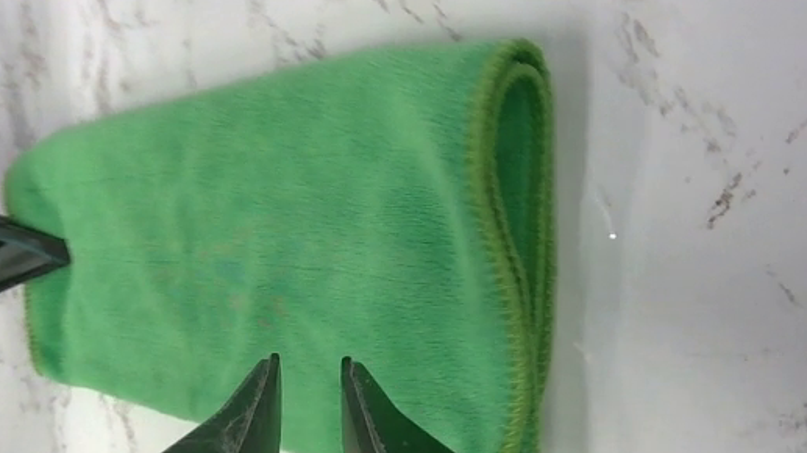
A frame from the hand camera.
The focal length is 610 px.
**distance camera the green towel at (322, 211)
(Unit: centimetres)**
About 20 centimeters

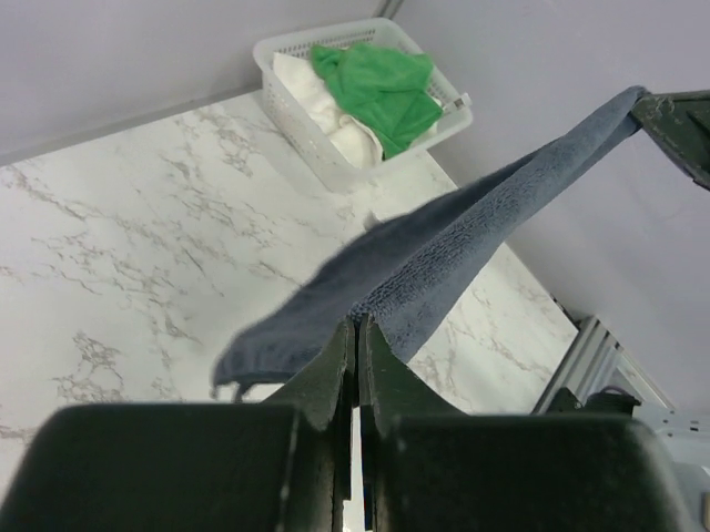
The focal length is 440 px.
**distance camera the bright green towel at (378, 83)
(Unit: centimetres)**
About 71 centimeters

